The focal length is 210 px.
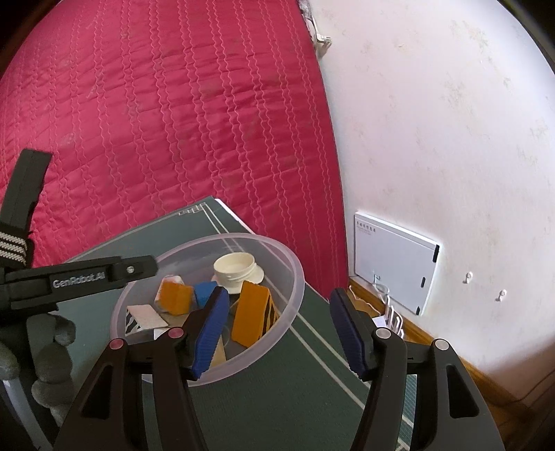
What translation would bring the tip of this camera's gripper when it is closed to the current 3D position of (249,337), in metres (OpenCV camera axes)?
(-0.027, 0.054, 0.043)

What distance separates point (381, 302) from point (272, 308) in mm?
868

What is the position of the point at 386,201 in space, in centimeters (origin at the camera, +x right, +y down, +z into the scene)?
(39.0, -12.0, 69.4)

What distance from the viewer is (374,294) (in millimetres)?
910

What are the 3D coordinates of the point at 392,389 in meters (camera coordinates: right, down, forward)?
(0.034, 0.046, 0.045)

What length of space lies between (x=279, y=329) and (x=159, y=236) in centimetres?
41.2

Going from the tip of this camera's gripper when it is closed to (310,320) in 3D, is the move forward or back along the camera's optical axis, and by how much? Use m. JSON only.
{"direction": "forward", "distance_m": 0.064}

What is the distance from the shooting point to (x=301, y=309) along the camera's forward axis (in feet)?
0.68

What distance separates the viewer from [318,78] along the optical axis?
64.8 cm

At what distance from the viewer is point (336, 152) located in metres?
0.80

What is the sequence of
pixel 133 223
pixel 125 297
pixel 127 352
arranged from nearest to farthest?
1. pixel 127 352
2. pixel 125 297
3. pixel 133 223

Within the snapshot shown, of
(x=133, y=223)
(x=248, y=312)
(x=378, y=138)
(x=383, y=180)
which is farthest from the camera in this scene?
(x=383, y=180)

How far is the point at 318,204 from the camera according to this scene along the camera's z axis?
820mm

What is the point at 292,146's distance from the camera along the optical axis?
69.7 centimetres

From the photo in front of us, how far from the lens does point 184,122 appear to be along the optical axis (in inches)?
20.56

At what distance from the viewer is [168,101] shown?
0.48 meters

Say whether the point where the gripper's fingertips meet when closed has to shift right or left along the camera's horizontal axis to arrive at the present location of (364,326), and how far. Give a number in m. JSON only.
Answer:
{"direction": "right", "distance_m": 0.035}

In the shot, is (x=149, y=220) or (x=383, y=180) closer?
(x=149, y=220)

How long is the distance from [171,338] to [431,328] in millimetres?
927

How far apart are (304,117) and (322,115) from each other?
9.2cm

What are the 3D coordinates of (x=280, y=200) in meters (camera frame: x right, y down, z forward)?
(0.009, -0.119, 0.736)

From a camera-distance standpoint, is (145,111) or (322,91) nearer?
(145,111)

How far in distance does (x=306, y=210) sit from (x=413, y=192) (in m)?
0.40

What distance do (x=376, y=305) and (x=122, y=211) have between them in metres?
1.10

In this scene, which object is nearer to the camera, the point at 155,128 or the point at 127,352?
the point at 127,352

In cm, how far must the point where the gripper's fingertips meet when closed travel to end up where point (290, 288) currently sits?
7.1

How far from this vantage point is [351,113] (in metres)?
0.66
